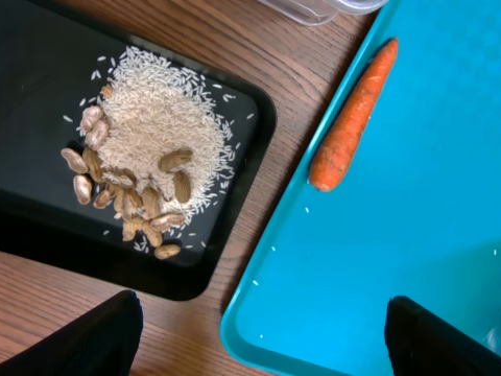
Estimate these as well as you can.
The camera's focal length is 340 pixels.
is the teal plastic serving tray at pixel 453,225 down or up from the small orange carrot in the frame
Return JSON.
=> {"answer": "down"}
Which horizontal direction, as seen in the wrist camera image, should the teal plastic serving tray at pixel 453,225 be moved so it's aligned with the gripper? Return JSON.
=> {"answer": "left"}
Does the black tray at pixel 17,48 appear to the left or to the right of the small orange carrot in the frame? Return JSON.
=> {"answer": "left"}
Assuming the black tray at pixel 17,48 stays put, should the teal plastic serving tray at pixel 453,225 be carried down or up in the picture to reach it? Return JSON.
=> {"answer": "up"}
